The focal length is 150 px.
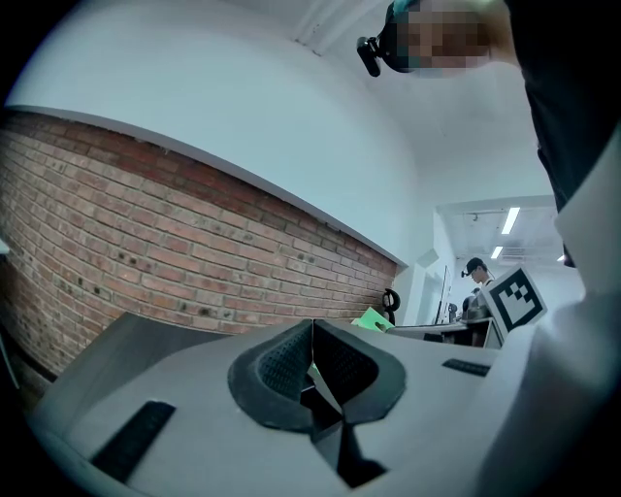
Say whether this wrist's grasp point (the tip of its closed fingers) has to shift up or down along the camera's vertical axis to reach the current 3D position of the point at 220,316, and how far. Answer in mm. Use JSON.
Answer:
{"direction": "down", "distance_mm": 250}

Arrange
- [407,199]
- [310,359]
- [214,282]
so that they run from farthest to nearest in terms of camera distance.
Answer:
[407,199], [214,282], [310,359]

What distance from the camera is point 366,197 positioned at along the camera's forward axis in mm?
881

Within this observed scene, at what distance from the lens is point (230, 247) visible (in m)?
0.578

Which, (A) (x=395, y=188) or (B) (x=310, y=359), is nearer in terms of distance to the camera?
(B) (x=310, y=359)

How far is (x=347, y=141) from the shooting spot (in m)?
0.799

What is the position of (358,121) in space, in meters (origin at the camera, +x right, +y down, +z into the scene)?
(0.355, -0.959, 0.884)

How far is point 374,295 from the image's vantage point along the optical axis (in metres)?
1.183

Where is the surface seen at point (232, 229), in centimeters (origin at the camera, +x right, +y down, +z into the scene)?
(-34.2, -7.7, 58.3)

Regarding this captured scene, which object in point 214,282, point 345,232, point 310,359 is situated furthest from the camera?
point 345,232

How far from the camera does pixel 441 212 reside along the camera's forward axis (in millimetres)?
1355

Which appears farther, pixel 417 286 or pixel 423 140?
pixel 423 140

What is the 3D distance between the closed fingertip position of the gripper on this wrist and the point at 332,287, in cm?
82.8

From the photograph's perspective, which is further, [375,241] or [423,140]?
[423,140]

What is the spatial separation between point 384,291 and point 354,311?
1.498ft

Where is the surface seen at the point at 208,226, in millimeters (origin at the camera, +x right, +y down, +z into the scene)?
(-425, -86, 525)

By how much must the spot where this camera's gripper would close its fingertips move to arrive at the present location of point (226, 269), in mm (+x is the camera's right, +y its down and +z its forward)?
(-371, 40, 459)

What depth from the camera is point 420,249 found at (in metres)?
1.259

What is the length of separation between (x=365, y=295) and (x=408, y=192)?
3.756 ft

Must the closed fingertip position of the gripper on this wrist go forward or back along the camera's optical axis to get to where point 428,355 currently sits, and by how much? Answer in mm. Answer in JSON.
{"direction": "back", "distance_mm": 60}

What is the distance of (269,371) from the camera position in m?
0.060

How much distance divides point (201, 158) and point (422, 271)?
203.8cm

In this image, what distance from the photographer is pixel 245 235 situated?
61.3cm

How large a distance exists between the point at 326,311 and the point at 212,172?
0.962m

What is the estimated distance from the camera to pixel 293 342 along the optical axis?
0.082m

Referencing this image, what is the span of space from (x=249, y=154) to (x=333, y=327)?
0.621 meters

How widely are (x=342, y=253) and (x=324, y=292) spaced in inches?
10.89
